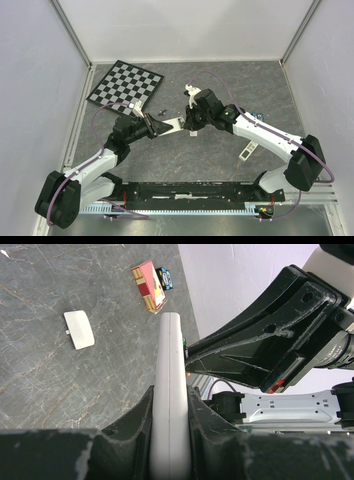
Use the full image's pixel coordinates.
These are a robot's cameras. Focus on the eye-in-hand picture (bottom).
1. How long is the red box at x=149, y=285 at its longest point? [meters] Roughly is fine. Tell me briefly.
The maximum extent of the red box at x=149, y=285 is roughly 0.10 meters.
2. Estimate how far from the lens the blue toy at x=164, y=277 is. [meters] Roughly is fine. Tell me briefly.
From where the picture was taken, the blue toy at x=164, y=277 is about 0.52 meters away.
